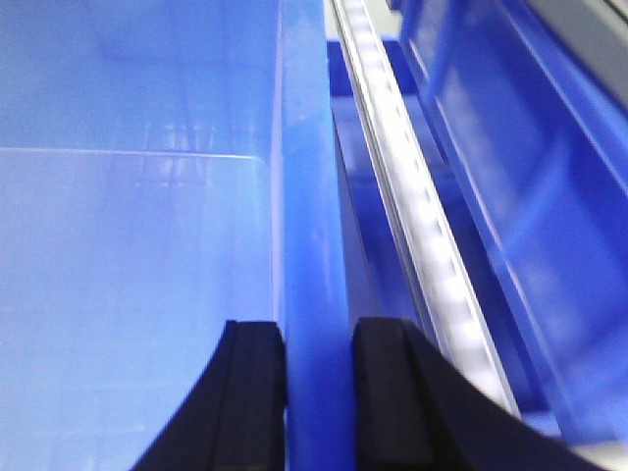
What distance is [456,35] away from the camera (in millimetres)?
413

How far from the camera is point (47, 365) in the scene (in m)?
0.254

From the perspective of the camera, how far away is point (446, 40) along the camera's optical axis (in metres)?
0.434

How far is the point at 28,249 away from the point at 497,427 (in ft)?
0.946

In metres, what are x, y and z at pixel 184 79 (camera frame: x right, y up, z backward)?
(-0.073, 0.078, -0.273)

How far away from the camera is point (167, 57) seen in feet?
0.848

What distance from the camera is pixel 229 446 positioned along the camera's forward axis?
0.071 meters

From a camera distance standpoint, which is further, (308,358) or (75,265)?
(75,265)

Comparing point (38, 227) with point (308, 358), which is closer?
point (308, 358)

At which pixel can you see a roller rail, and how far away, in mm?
[412, 217], 423 mm

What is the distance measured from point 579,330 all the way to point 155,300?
0.238 m

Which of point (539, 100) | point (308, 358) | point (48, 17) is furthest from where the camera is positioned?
point (539, 100)

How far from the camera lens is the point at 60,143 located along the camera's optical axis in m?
0.313

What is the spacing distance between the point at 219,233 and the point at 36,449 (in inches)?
5.55

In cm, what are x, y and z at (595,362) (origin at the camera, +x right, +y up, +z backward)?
(15.1, -7.7, -26.4)

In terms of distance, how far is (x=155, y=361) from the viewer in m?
0.256

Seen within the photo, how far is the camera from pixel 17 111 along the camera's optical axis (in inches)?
11.22

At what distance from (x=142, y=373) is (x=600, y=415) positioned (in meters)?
0.255
